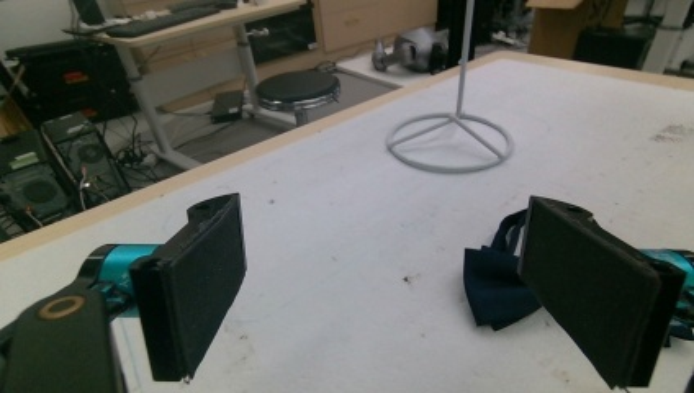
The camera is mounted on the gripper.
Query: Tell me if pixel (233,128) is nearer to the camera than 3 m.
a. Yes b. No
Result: a
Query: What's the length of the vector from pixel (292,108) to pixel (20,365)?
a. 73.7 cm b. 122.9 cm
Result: b
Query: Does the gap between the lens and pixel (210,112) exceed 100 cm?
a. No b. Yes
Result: b
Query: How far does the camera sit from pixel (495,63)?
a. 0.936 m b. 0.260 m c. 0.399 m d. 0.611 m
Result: d
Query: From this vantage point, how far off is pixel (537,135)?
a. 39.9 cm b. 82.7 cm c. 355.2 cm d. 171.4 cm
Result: a
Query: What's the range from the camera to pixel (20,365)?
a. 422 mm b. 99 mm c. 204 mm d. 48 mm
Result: d
